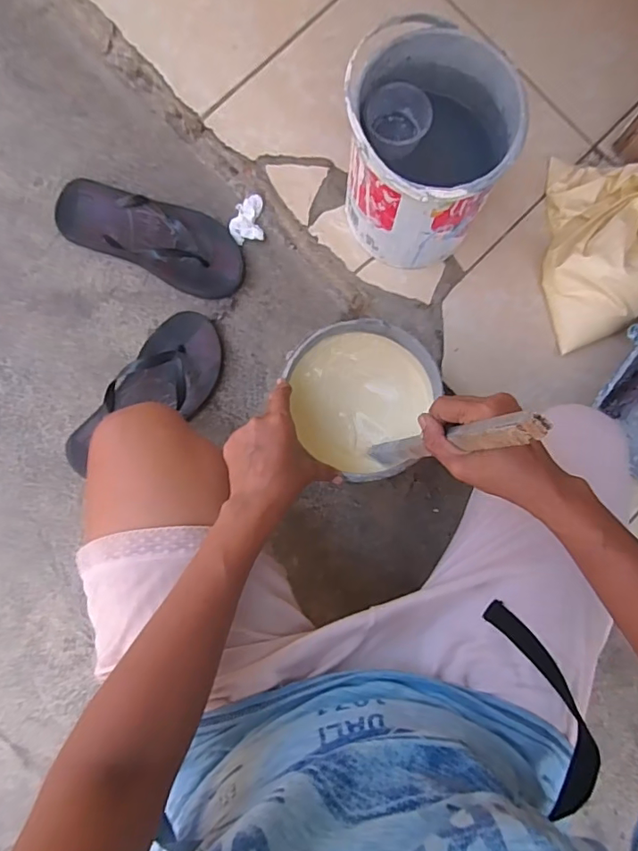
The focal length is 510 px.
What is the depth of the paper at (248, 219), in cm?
72.4
